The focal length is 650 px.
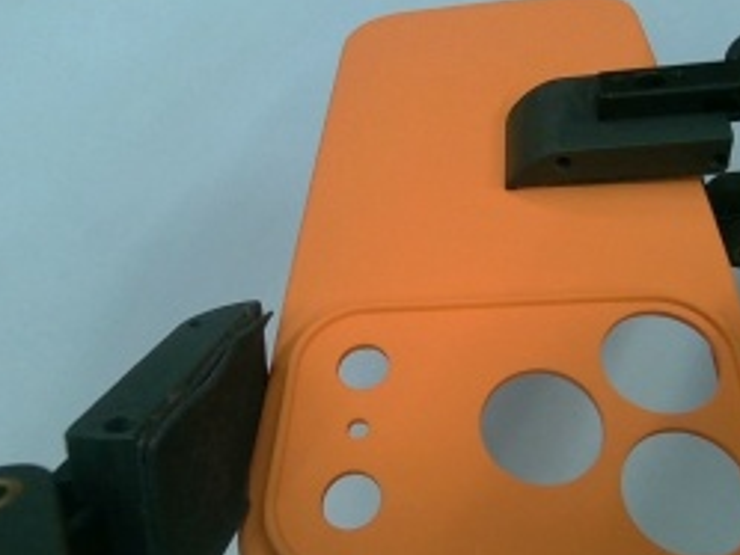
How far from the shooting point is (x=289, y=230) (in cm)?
28.1

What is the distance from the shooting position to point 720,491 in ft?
0.725

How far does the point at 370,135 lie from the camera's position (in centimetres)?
14.1

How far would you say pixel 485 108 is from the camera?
13.9cm

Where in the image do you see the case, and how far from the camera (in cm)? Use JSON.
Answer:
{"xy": [509, 375], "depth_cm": 9.0}

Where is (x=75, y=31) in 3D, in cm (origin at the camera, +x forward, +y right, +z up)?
(33.7, -14.3, 12.1)

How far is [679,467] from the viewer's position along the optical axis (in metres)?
0.226

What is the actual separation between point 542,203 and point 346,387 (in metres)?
0.047

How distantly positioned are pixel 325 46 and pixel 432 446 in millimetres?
283

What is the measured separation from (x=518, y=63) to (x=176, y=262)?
0.173 metres

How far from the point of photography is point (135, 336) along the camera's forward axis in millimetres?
259

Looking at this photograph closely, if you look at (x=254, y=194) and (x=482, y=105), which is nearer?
(x=482, y=105)

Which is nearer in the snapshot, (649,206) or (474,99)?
(649,206)

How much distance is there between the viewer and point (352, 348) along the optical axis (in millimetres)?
97

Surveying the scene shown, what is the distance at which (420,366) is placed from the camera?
3.67 inches

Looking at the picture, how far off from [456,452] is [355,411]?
0.016 m

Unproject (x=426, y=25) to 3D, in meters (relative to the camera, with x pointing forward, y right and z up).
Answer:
(0.171, 0.015, 0.067)

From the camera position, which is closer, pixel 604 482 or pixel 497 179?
pixel 604 482
